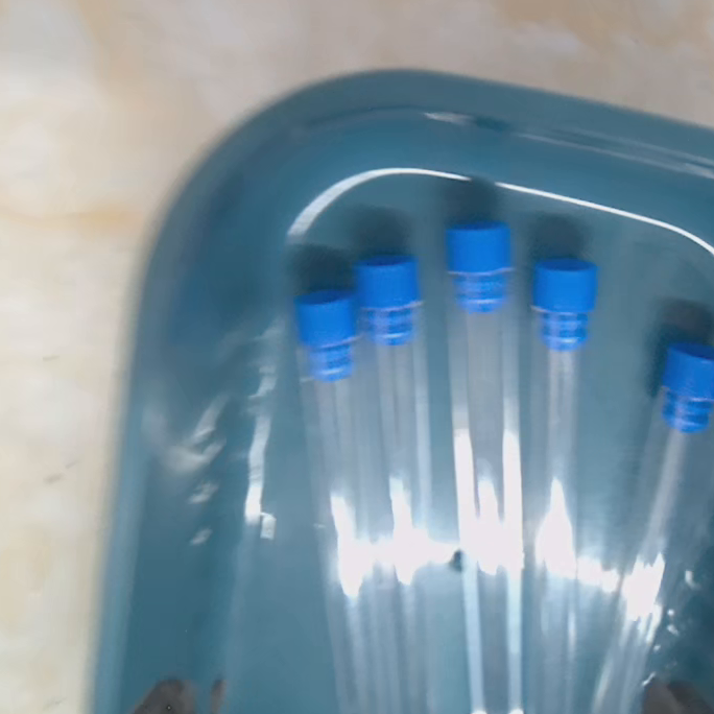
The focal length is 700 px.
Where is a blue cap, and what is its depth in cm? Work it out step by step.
Position in the image: (693, 367)
Opposite edges: (679, 430), (702, 345)
Apparent size = sqrt((702 - 679)^2 + (430 - 345)^2) = 88 px
Real size ≈ 2.3 cm
Distance = focal length * real size / apparent size = 700 * 2.3 / 88 = 18.3 cm
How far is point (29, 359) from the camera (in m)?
0.192
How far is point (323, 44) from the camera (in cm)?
17.1
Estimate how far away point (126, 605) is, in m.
0.152
